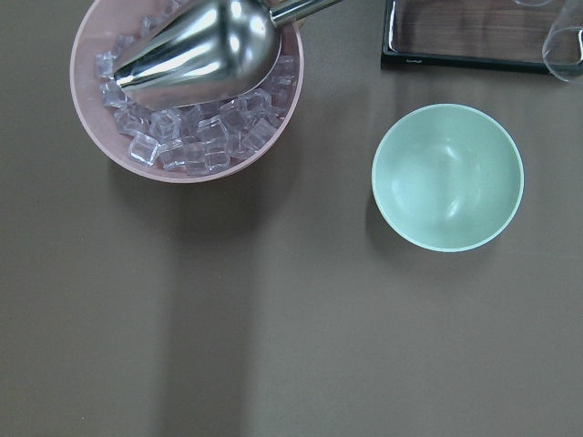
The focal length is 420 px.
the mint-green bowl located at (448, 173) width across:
5.3 in.
